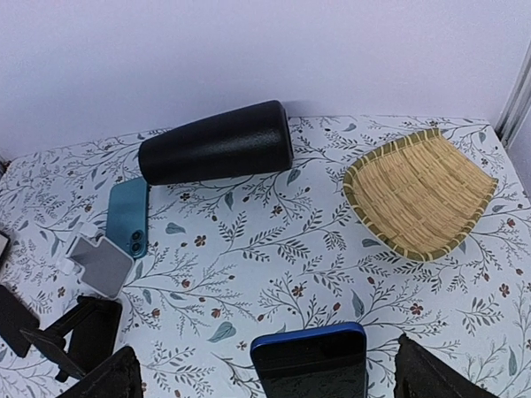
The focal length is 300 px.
- camera fixed. does the woven basket at pixel [415, 190] move left or right to get centred horizontally?
- left
- Imagine someone sliding the blue-edged phone at pixel [311, 371] over to the woven basket at pixel [415, 190]. Right or left, in the image?
- right
- Which way must the round dark phone stand at pixel [92, 322] move to be centred horizontally in the photo, right or left?
- right
- If the teal phone at pixel [126, 227] moves right, does it get farther from the gripper?
- no
- Would a robot that picked up the blue-edged phone at pixel [311, 371] and carried it to the teal phone at pixel [126, 227] need to move it farther from the camera or closer to the camera?
- farther
- Is the round dark phone stand at pixel [92, 322] closer to the camera or farther from it than the blue-edged phone at pixel [311, 371]?
- farther
- does moving the blue-edged phone at pixel [311, 371] to the woven basket at pixel [415, 190] mean bringing it closer to the camera or farther from the camera?
- farther
